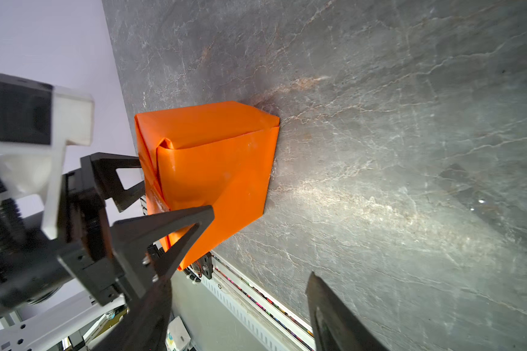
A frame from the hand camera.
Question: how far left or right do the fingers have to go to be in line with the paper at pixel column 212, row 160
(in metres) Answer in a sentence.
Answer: In the left-right direction, the paper at pixel column 212, row 160 is displaced from the claw by 0.02 metres to the left.

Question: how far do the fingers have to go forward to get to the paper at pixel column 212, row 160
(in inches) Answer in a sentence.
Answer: The paper at pixel column 212, row 160 lies ahead of the gripper tips, along the gripper axis, by 4 inches.

